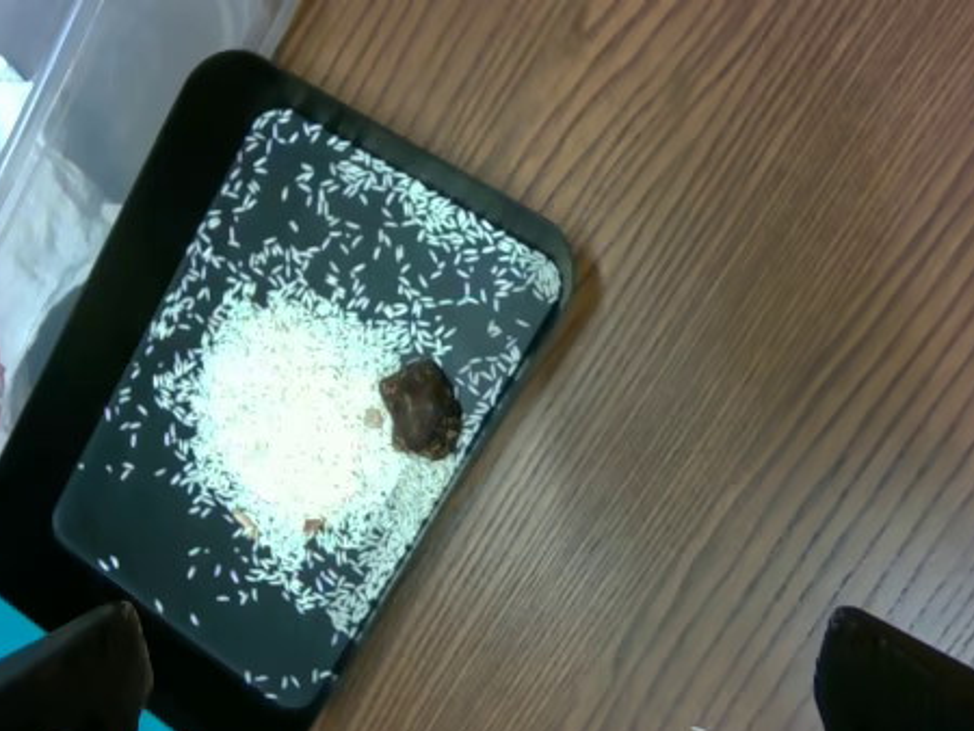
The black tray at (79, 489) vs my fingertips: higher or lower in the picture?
higher
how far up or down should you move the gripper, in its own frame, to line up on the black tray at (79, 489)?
12.5 cm down
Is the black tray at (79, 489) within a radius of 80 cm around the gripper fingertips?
yes
